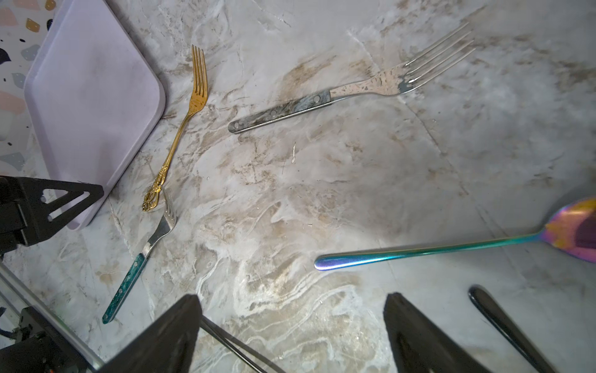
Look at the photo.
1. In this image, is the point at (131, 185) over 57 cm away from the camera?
no
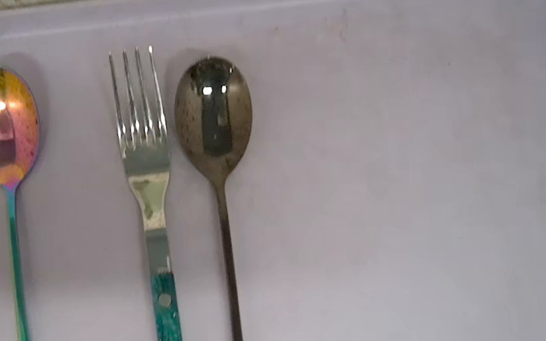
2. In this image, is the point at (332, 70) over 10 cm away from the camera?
yes
